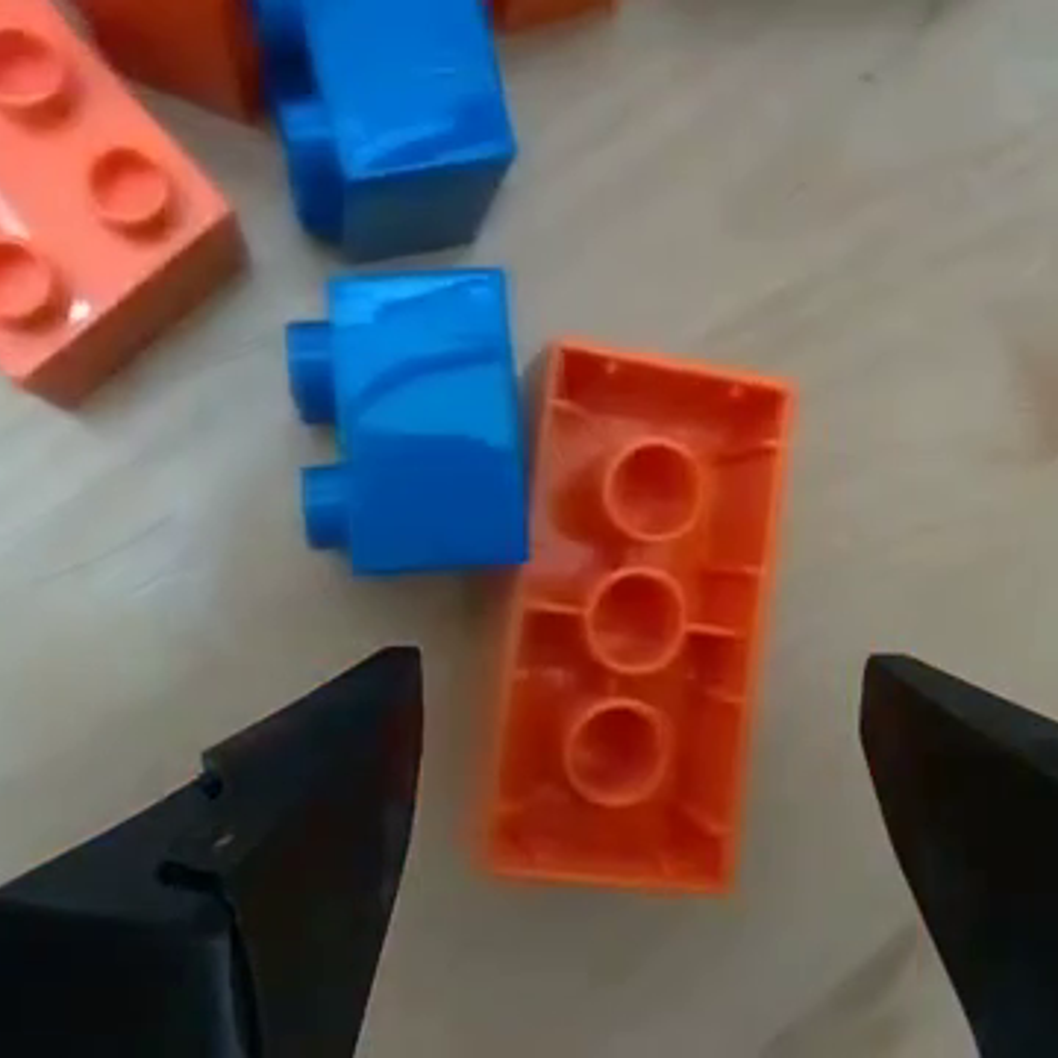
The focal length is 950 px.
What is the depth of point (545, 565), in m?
0.115
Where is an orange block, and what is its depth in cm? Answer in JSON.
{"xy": [662, 445], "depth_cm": 11.2}
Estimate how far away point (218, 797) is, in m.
0.069
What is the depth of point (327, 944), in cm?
7.8
